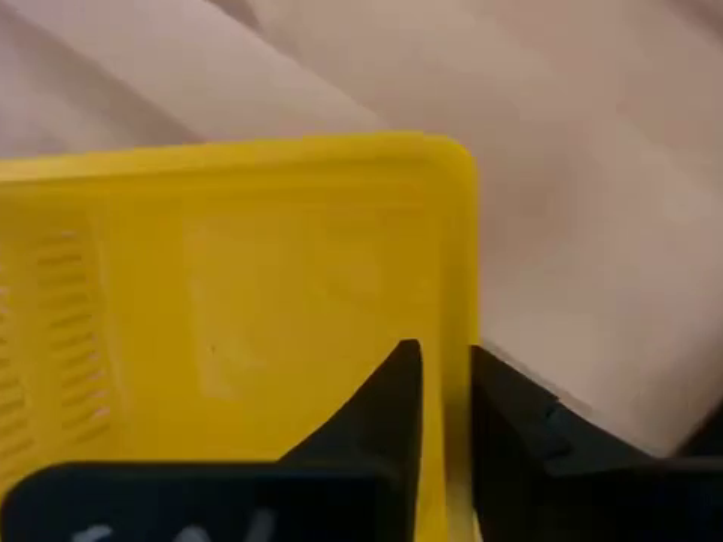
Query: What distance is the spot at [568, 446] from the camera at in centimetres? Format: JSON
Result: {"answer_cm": 5.9}
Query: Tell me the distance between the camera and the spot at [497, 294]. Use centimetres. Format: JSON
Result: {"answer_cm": 18.2}
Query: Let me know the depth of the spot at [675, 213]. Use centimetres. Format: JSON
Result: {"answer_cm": 16.7}
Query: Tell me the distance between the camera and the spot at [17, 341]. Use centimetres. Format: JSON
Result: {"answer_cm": 16.2}
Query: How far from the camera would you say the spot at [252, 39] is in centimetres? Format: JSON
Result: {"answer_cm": 17.7}
